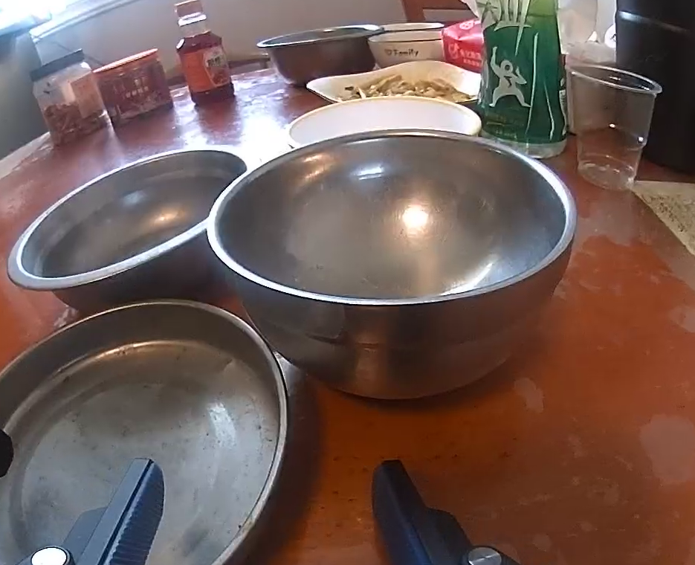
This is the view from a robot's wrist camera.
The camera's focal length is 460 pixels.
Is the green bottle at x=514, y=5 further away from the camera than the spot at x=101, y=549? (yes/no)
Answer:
yes
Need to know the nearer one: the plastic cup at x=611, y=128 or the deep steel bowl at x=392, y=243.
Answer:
the deep steel bowl
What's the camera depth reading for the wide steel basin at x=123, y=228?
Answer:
26.8cm
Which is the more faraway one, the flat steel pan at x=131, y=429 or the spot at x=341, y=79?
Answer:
the spot at x=341, y=79
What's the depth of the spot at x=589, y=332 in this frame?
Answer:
17.4cm
